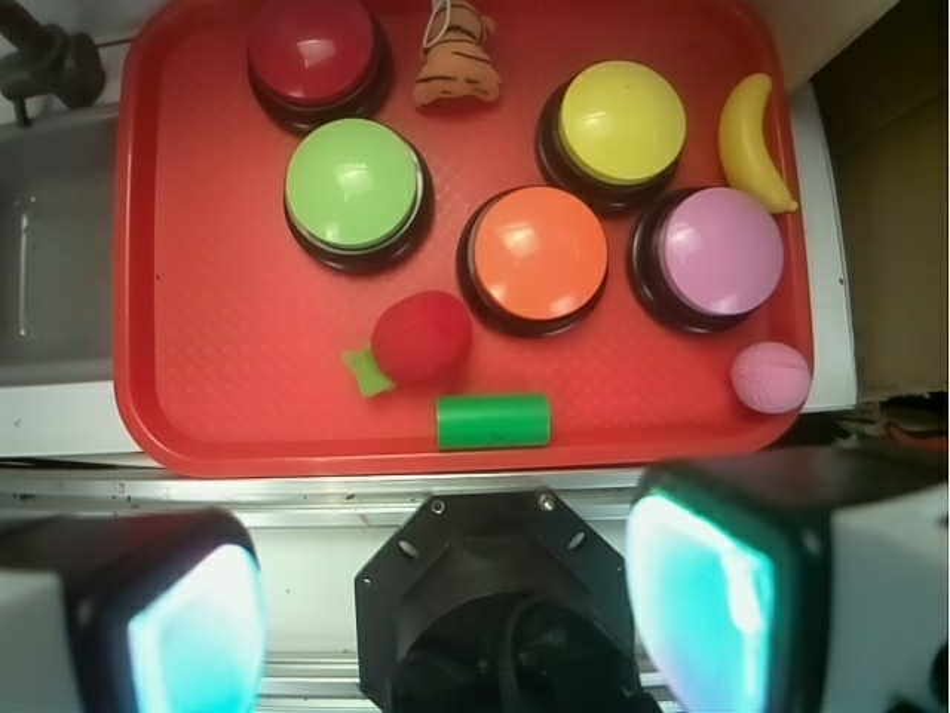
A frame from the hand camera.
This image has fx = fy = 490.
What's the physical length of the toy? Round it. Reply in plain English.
Estimated 7 cm.
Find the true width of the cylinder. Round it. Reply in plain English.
It measures about 3 cm.
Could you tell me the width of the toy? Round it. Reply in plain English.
Close to 4 cm.
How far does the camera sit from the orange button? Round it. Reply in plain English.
The orange button sits about 25 cm away.
